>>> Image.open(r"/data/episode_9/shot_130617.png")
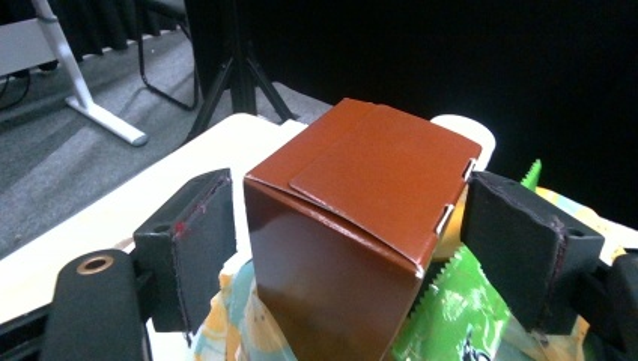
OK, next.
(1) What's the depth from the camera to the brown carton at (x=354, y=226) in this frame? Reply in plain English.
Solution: Maybe 3.5 in.
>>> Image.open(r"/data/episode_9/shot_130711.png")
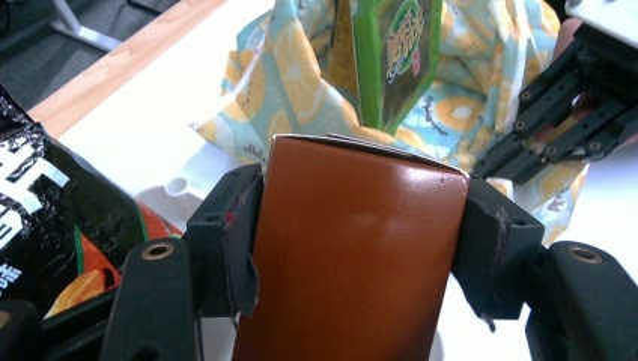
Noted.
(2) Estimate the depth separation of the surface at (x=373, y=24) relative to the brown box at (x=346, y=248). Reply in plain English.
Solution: 4.5 in.
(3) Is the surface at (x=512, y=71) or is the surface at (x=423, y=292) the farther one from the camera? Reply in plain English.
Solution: The surface at (x=512, y=71) lies farther out.
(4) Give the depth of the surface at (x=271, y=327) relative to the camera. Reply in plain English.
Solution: 3.3 in, roughly.
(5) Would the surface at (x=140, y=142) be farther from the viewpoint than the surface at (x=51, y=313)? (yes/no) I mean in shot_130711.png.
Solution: yes
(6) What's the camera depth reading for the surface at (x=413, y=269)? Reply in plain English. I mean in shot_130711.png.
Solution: 3.2 in or so.
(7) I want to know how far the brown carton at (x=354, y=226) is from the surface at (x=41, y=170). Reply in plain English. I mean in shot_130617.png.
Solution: 58.1 in or so.
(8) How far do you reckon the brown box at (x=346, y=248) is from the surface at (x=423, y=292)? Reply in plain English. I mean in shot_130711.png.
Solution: It's about 0.9 in.
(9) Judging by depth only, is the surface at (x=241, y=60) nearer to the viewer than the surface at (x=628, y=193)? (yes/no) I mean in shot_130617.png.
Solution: no
